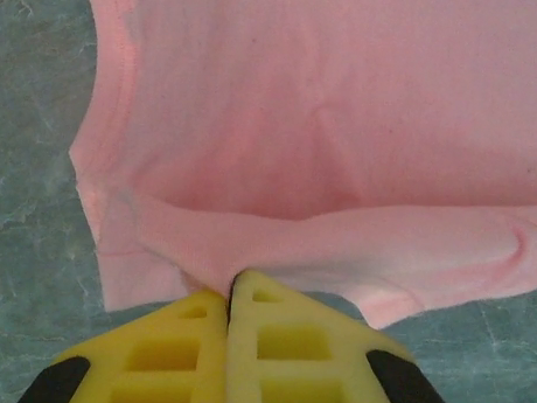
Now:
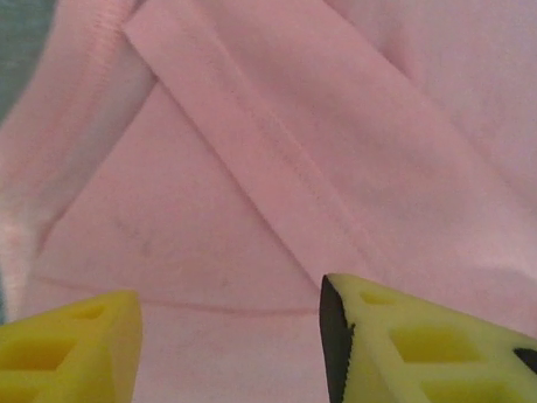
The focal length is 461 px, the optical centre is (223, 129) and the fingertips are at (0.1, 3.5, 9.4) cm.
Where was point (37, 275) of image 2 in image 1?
[113, 220]
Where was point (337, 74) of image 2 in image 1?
[267, 64]
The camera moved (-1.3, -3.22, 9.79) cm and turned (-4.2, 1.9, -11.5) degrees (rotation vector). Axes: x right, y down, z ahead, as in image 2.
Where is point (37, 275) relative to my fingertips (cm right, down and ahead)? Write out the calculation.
Same point in image 1: (113, 220)
Lens distortion: small
Without the rotation = (113, 220) rotated by (4.2, -1.9, 11.5) degrees = (85, 161)
Parallax in y = 161 - 275 = -114 px
Pixels from centre = 161 - 129 = 32 px
Depth = (focal length * move down - pixels from centre * move ahead) / parallax = (461 * (-3.22) - 32 * 9.79) / (-114) = (-1484.42 - 313.28) / (-114) = -1797.7 / (-114) = 15.8 cm
Right of the camera = (x - centre x) * depth / focal length = (37 - 223) * 15.8 / 461 = -6.4 cm
Down from the camera = (y - centre y) * depth / focal length = (275 - 129) * 15.8 / 461 = 5.0 cm
Offset = (right, down, depth) - fingertips = (-6.4, 5.0, 15.8) - (0.1, 3.5, 9.4) = (-6.5, 1.5, 6.4) cm
Between the fingers? no
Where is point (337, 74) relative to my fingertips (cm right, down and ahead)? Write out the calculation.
Same point in image 1: (267, 64)
Lens distortion: small
Without the rotation = (267, 64) rotated by (4.2, -1.9, 11.5) degrees = (268, 38)
Parallax in x = 268 - 337 = -69 px
Pixels from centre = 268 - 223 = 45 px
Depth = (focal length * move right - pixels from centre * move ahead) / parallax = (461 * (-1.3) - 45 * 9.79) / (-69) = (-599.3 - 440.55) / (-69) = -1039.85 / (-69) = 15.1 cm
Right of the camera = (x - centre x) * depth / focal length = (337 - 223) * 15.1 / 461 = 3.7 cm
Down from the camera = (y - centre y) * depth / focal length = (74 - 129) * 15.1 / 461 = -1.8 cm
Offset = (right, down, depth) - fingertips = (3.7, -1.8, 15.1) - (0.1, 3.5, 9.4) = (3.6, -5.3, 5.7) cm
Between the fingers? no
